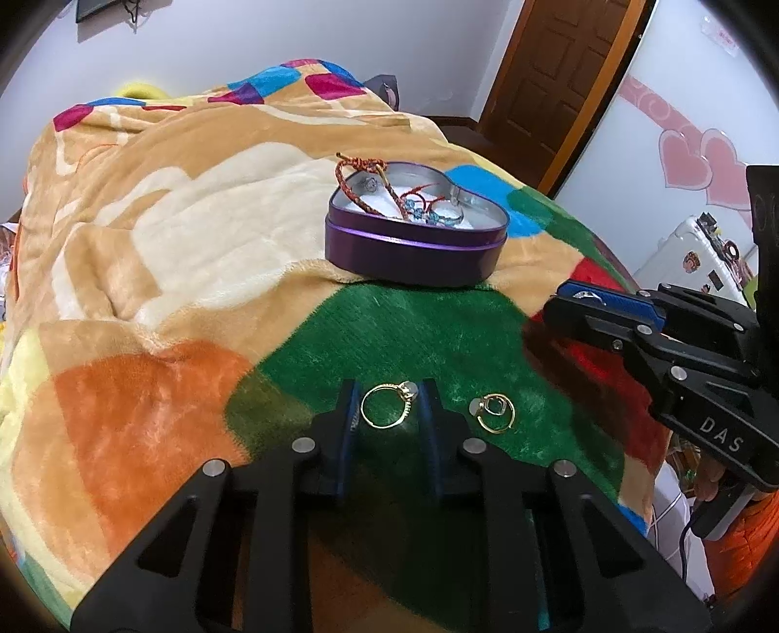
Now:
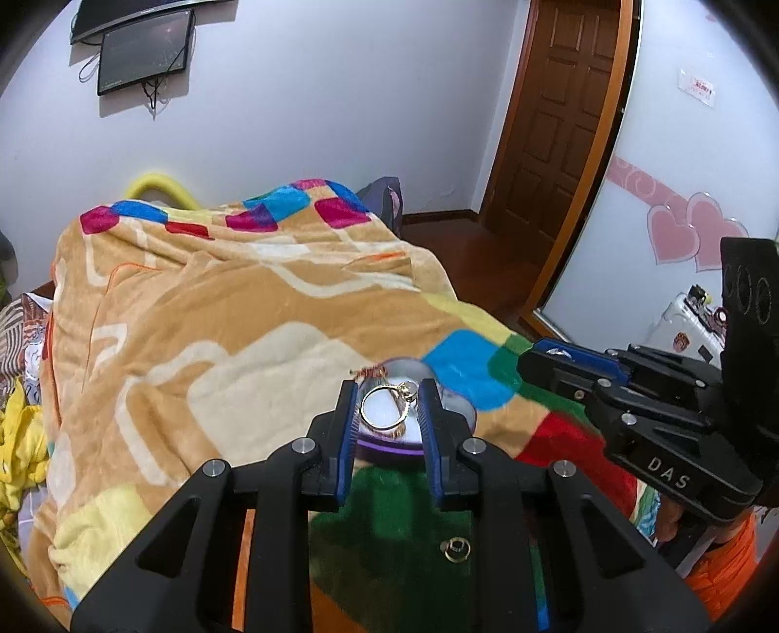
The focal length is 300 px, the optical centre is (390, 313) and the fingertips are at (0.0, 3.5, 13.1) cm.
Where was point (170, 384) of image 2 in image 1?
[117, 221]
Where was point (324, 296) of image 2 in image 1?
[310, 123]
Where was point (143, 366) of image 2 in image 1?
[92, 212]
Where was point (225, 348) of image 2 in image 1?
[186, 172]
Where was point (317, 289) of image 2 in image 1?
[303, 118]
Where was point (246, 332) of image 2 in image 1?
[213, 154]
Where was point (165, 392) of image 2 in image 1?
[109, 228]
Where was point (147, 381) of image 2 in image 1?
[93, 223]
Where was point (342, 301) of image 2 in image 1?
[331, 130]
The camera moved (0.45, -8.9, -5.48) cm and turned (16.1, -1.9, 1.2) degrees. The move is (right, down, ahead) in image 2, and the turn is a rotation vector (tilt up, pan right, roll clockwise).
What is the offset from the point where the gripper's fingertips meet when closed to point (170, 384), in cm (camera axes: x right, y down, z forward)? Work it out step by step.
Same point in image 1: (117, 221)
Lens distortion: too large to triangulate
Estimated depth ≈ 22.3 cm
Right of the camera ≈ -20.8 cm
Down from the camera ≈ 6.7 cm
Offset = (right, down, depth) - fingertips = (-20.8, 6.7, 22.3) - (0.0, 3.5, 13.1) = (-20.8, 3.2, 9.2) cm
Between the fingers? no
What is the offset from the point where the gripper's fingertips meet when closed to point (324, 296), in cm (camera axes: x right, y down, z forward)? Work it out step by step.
Same point in image 1: (310, 123)
Lens distortion: too large to triangulate
Estimated depth ≈ 34.5 cm
Right of the camera ≈ -7.7 cm
Down from the camera ≈ -2.1 cm
Offset = (right, down, depth) - fingertips = (-7.7, -2.1, 34.5) - (0.0, 3.5, 13.1) = (-7.7, -5.6, 21.4) cm
Between the fingers? no
